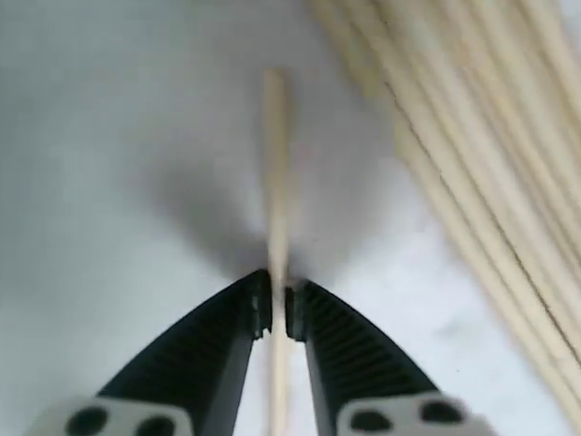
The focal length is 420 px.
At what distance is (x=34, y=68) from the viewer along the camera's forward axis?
4.56 inches

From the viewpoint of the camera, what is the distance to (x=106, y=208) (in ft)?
0.429

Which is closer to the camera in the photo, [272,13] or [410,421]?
[410,421]

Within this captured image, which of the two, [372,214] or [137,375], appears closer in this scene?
[137,375]

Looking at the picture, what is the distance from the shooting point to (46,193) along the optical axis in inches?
5.10

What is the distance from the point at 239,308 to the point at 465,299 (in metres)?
0.079

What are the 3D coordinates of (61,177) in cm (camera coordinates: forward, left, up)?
(12.7, 6.8, 1.2)

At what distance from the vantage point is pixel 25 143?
0.124m

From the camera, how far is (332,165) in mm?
127

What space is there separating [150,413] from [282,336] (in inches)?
2.83

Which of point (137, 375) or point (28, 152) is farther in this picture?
point (28, 152)

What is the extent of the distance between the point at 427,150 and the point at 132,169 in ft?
0.286

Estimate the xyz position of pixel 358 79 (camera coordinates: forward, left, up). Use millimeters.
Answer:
(117, -19, 38)

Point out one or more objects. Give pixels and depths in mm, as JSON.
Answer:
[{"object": "single chopstick", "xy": [275, 152], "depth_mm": 125}]

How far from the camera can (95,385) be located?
6.19 inches

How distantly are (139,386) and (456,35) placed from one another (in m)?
0.115

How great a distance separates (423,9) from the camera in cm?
11.1

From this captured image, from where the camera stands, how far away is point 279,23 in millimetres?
111
